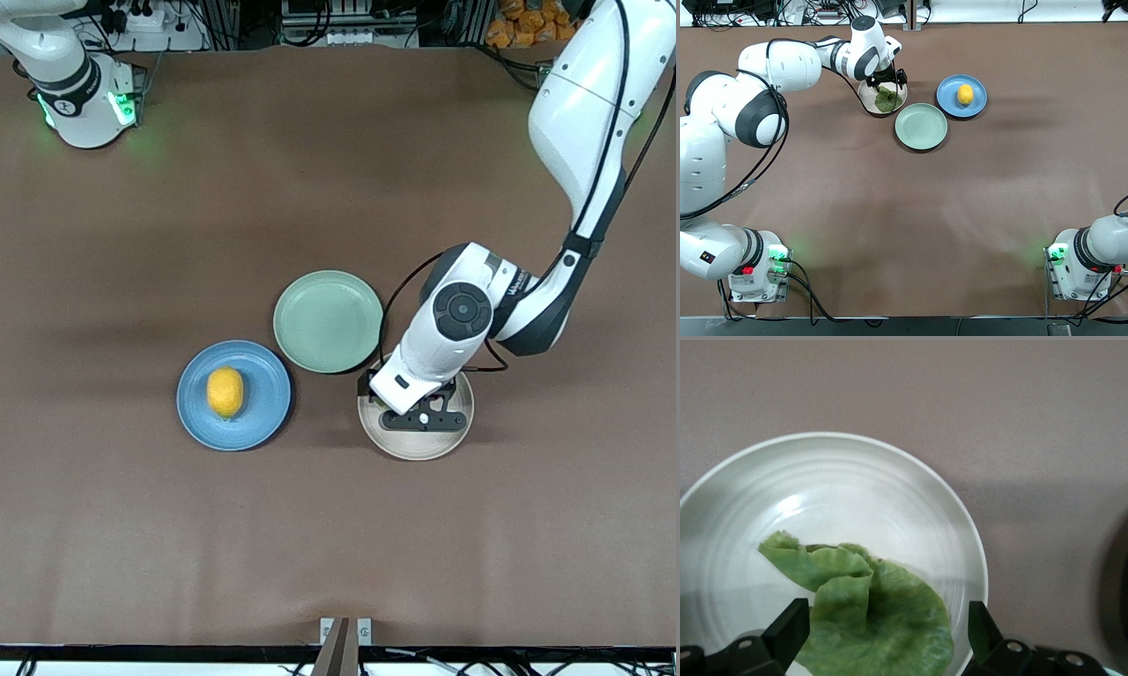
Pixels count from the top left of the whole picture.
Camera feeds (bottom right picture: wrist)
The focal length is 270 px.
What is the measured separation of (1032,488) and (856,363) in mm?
151

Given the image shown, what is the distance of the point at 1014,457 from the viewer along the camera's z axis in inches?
7.76

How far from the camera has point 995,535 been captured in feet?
0.66

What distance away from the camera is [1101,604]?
0.22m

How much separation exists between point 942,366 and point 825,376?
0.258 ft

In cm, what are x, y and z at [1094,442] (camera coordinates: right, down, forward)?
(14.3, -5.3, 20.5)

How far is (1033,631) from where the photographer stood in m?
0.21

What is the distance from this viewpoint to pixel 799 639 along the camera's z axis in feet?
0.46

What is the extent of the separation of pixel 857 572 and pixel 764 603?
66mm

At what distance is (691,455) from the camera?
6.64 inches

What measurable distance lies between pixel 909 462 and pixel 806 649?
140 millimetres

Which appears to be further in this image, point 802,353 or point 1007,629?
point 1007,629

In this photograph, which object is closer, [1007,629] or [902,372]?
[902,372]

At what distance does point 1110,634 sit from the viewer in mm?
222

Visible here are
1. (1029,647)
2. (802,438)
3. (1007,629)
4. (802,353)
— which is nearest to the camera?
(1029,647)

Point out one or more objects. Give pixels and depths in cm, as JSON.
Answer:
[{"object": "beige plate", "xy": [891, 495], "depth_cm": 17.8}, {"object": "lettuce", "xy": [872, 613], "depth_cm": 18.1}]

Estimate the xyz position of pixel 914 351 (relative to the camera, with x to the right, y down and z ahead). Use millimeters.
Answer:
(5, -107, 181)

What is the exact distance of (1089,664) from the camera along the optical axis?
93 millimetres
